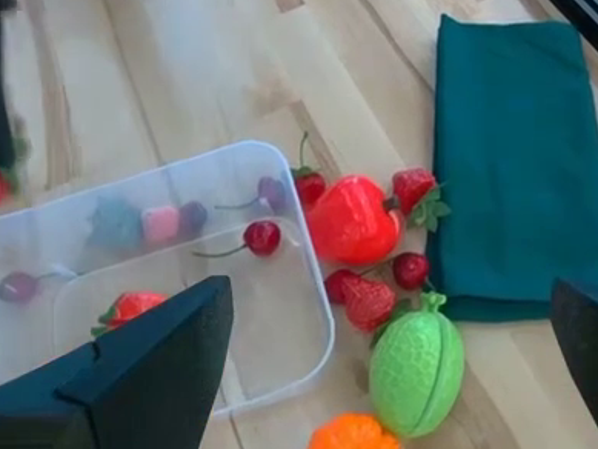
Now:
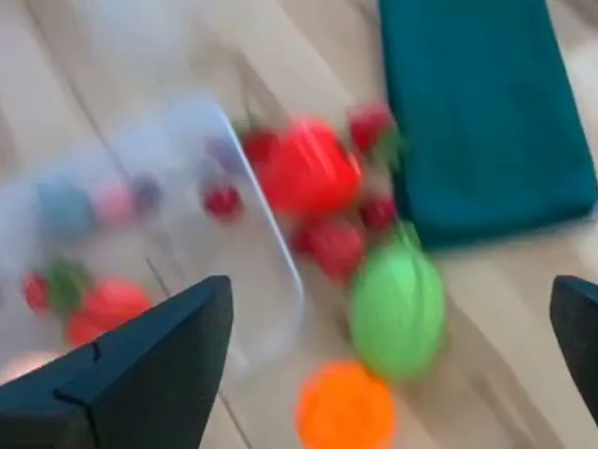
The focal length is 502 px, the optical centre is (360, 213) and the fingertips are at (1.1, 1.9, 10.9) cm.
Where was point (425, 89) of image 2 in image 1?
[468, 159]
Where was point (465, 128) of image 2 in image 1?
[502, 201]
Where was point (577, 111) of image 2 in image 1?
out of view
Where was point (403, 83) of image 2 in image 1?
[449, 150]
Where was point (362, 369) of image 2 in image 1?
[375, 422]
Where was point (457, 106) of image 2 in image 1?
[497, 179]
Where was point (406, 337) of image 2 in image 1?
[422, 396]
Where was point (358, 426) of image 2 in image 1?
out of view
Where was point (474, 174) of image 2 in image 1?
[505, 247]
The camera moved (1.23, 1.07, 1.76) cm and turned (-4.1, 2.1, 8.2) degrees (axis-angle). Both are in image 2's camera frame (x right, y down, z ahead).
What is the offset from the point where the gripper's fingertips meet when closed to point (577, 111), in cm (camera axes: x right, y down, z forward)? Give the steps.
Match in image 1: out of view, so can't triangulate
Depth ≈ 31.5 cm
Right of the camera = (x − centre x) × depth / focal length = (577 − 360) × 31.5 / 502 = 13.6 cm
Down from the camera = (y − centre y) × depth / focal length = (111 − 213) × 31.5 / 502 = -6.4 cm
Offset = (right, down, depth) − fingertips = (13.6, -6.4, 31.5) − (1.1, 1.9, 10.9) = (12.5, -8.3, 20.6) cm
Between the fingers? no
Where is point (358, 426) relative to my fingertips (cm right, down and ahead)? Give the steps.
Match in image 1: out of view, so can't triangulate
Depth ≈ 24.6 cm
Right of the camera = (x − centre x) × depth / focal length = (358 − 360) × 24.6 / 502 = -0.1 cm
Down from the camera = (y − centre y) × depth / focal length = (426 − 213) × 24.6 / 502 = 10.4 cm
Offset = (right, down, depth) − fingertips = (-0.1, 10.4, 24.6) − (1.1, 1.9, 10.9) = (-1.2, 8.5, 13.7) cm
Between the fingers? no
